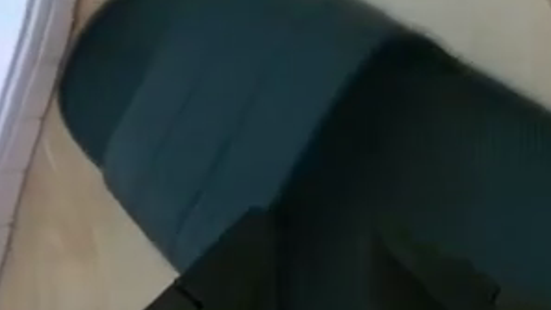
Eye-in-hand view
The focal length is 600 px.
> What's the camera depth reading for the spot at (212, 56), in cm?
16.9 cm
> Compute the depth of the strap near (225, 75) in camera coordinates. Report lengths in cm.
16.5 cm
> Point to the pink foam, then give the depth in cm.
Not in the image
